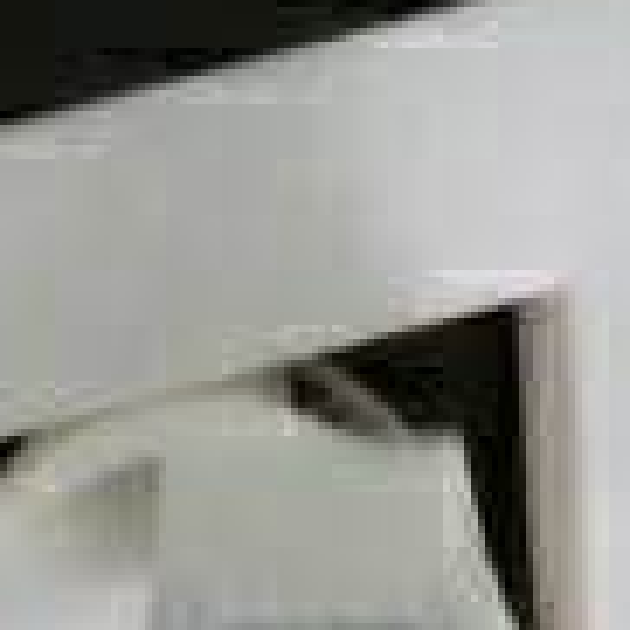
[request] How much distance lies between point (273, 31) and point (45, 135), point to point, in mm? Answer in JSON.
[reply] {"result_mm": 42}
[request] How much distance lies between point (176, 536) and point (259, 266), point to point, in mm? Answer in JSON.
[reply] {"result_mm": 22}
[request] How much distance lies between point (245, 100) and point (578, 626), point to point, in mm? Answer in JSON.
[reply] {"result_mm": 57}
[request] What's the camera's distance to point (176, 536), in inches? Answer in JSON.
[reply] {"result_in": 4.7}
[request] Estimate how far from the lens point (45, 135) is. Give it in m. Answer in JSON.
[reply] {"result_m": 0.127}
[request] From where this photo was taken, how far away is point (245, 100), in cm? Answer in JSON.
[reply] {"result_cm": 12.8}
